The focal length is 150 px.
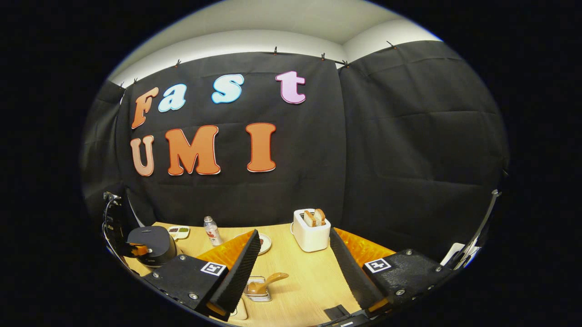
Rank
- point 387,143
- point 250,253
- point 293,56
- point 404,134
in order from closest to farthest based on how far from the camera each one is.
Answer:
point 250,253 → point 404,134 → point 387,143 → point 293,56

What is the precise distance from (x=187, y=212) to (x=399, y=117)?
56.00 inches

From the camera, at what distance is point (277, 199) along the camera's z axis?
2.865 feet

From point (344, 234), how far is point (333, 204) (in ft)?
2.989

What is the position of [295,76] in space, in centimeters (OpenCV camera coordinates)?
(2.3, -67.6, 79.0)

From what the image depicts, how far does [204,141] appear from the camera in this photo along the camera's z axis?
70.6 centimetres

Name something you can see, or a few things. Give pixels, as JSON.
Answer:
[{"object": "wooden spoon", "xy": [262, 287]}]

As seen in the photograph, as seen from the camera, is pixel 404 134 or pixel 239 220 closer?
pixel 404 134

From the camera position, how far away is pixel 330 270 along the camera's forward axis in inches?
15.89

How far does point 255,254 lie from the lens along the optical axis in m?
0.119

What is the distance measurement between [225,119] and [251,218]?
0.696 meters

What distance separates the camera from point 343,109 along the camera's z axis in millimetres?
903

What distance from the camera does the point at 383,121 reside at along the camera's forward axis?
0.664 meters

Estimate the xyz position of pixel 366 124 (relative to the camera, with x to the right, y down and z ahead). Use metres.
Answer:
(0.457, -0.291, 0.776)

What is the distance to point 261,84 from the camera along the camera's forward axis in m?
0.743

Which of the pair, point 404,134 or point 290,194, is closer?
point 404,134

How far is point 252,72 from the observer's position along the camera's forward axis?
2.339 ft

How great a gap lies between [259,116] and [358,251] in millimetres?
831
